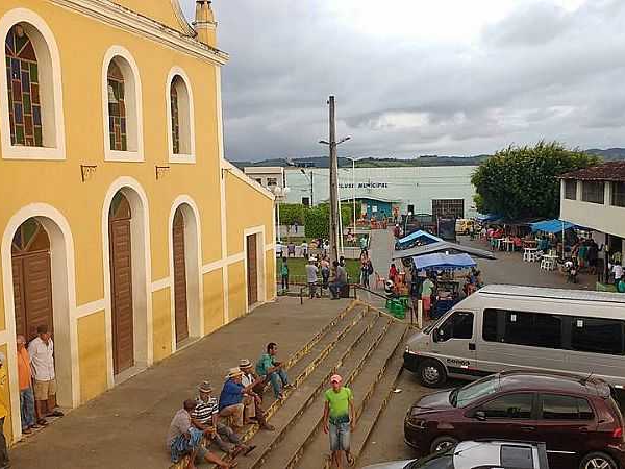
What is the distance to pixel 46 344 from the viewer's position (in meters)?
10.0

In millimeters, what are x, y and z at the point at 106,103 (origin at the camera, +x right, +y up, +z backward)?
(-3603, 2293, -11801)

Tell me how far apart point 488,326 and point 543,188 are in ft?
98.7

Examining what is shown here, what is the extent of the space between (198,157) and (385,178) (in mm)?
64621

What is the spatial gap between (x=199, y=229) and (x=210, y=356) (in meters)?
3.16

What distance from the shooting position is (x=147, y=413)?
10567 millimetres

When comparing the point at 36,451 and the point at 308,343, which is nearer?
the point at 36,451

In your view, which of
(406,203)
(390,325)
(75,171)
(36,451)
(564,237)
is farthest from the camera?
(406,203)

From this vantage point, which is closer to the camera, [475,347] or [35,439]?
[35,439]

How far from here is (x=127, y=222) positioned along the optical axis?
42.4ft

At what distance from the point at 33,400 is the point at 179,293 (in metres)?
5.50

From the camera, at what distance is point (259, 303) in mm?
19854

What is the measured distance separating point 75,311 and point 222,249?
618cm

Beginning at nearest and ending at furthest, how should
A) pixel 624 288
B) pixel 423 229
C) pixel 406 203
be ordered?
pixel 624 288 < pixel 423 229 < pixel 406 203

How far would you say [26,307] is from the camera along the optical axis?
10170mm

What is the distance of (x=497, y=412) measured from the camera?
969 cm

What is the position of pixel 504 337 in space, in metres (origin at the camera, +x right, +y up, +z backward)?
(3.89, -2.08, -13.31)

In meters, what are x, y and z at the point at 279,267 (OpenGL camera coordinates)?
(-1.64, -1.65, -33.49)

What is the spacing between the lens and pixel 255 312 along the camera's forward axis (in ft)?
61.3

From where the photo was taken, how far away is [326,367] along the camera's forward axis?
13944 mm

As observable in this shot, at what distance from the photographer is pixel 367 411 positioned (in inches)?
495

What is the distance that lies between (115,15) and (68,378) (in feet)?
20.5
